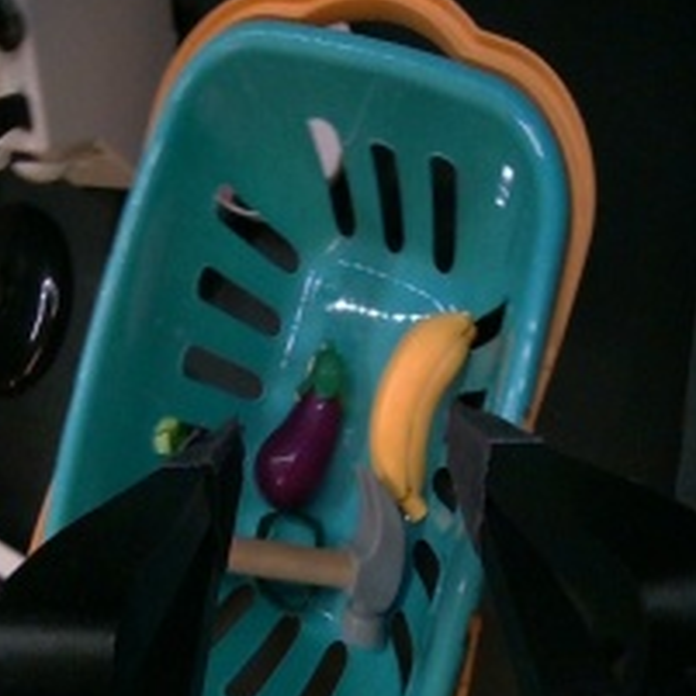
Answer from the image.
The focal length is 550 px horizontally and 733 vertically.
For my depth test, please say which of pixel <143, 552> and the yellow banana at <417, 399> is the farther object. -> the yellow banana at <417, 399>
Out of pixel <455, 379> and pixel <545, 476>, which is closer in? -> pixel <545, 476>
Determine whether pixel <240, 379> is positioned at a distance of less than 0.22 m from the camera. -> no
